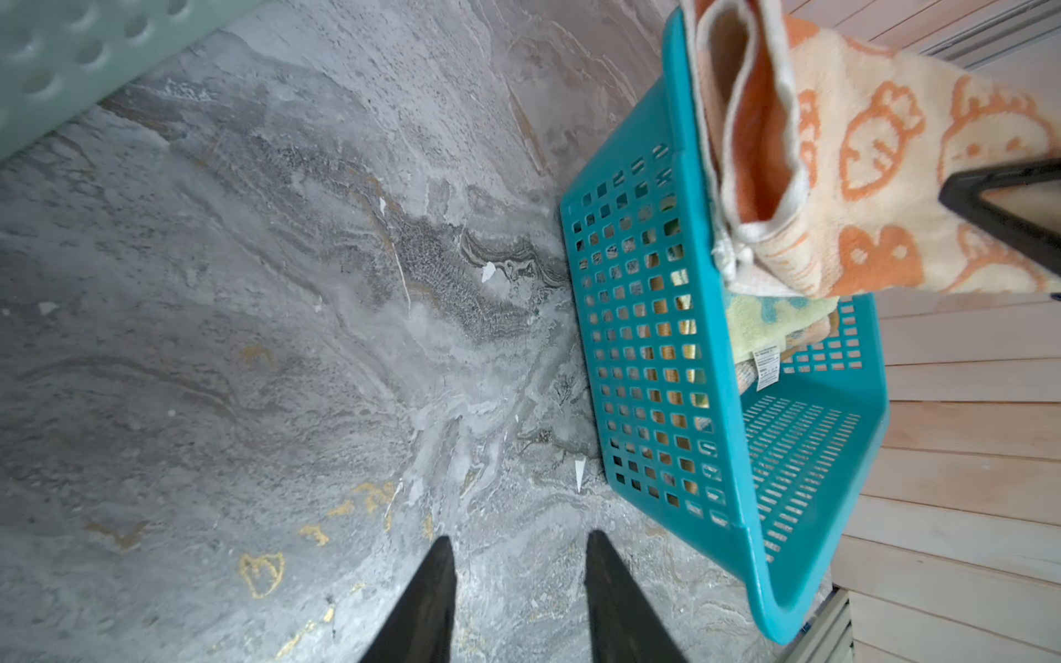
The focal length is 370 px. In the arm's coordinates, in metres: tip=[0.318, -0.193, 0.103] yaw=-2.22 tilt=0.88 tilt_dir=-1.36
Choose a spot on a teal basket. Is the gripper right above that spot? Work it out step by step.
Teal basket: at (746, 473)
Where the gripper would land: (389, 493)
Offset right in the picture: about 0.116 m
Offset up in the picture: about 0.008 m
Picture right, in the arm's axes = (cos(yaw), sin(yaw)) = (cos(-2.22), sin(-2.22)) = (-0.605, -0.797)
Picture up, in the arm's axes = (-sin(yaw), cos(yaw)) = (0.797, -0.605)
Move = offset right * picture right + offset up * picture up = 0.116 * (-0.605, -0.797) + 0.008 * (0.797, -0.605) = (-0.064, -0.097) m
Target = tip + move = (0.318, -0.193) + (-0.064, -0.097) = (0.254, -0.290) m
Length of the move = sqrt((-0.064)^2 + (-0.097)^2) = 0.116 m
Lined up (within 0.02 m)? 0.116 >= 0.02, so no
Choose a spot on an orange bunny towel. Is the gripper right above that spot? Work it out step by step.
Orange bunny towel: at (841, 125)
Where the gripper would land: (389, 493)
Offset right in the picture: about 0.181 m
Offset up in the picture: about 0.170 m
Picture right, in the arm's axes = (cos(yaw), sin(yaw)) = (cos(-2.22), sin(-2.22)) = (-0.605, -0.797)
Picture up, in the arm's axes = (-sin(yaw), cos(yaw)) = (0.797, -0.605)
Move = offset right * picture right + offset up * picture up = 0.181 * (-0.605, -0.797) + 0.170 * (0.797, -0.605) = (0.026, -0.247) m
Target = tip + move = (0.318, -0.193) + (0.026, -0.247) = (0.344, -0.440) m
Length of the move = sqrt(0.026^2 + (-0.247)^2) = 0.248 m
Lined up (within 0.02 m)? 0.248 >= 0.02, so no
